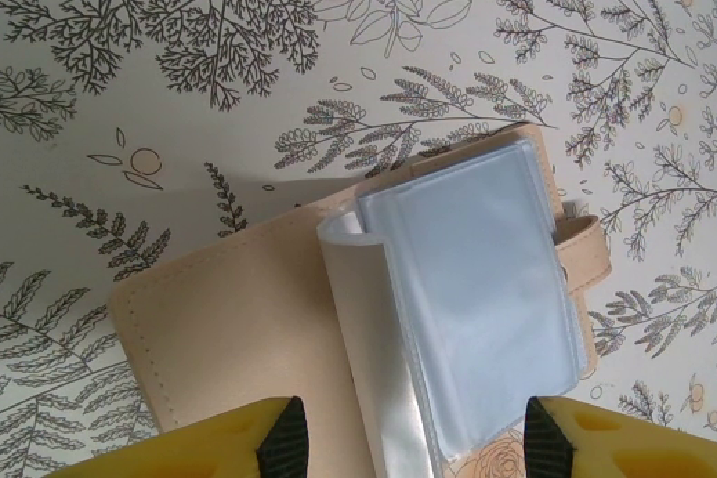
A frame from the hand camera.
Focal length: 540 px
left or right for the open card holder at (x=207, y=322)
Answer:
left
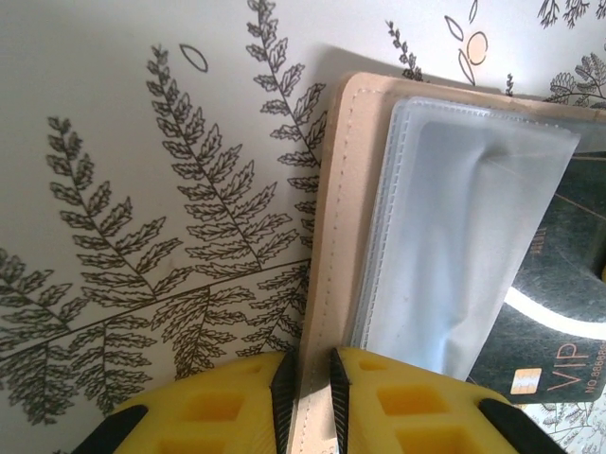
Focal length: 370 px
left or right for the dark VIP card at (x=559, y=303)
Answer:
right
